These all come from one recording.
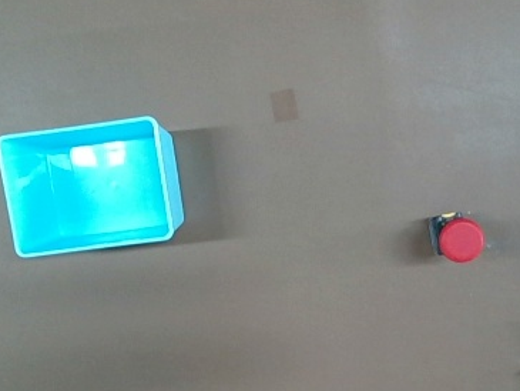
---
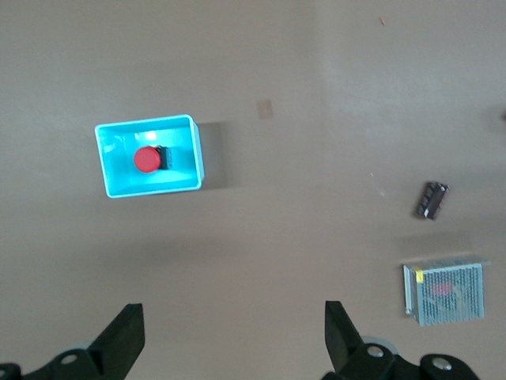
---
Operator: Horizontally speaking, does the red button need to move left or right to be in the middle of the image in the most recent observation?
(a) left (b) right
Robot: b
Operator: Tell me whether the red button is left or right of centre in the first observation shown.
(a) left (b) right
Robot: b
